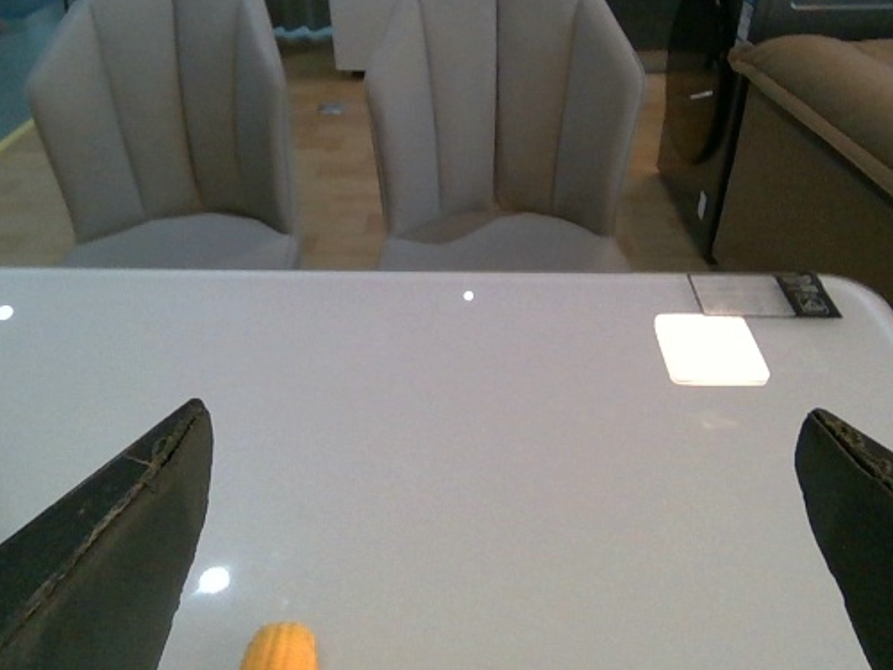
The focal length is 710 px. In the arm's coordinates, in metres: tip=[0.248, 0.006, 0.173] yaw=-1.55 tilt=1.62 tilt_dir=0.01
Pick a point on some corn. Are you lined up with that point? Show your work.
Corn: at (279, 661)
Where the gripper would land if it went straight down: below the picture
Offset right in the picture ≈ -0.102 m
Offset up in the picture ≈ 0.156 m
Picture right, in the arm's axes = (cos(yaw), sin(yaw)) = (cos(-1.55), sin(-1.55)) = (0.021, -1.000)
Picture up, in the arm's axes = (-sin(yaw), cos(yaw)) = (1.000, 0.021)
Move = offset right * picture right + offset up * picture up = -0.102 * (0.021, -1.000) + 0.156 * (1.000, 0.021) = (0.154, 0.105) m
Goal = tip + move = (0.248, 0.006) + (0.154, 0.105) = (0.402, 0.111) m
Length of the move = sqrt(0.154^2 + 0.105^2) = 0.186 m
Lined up (within 0.02 m)? 0.186 >= 0.02, so no
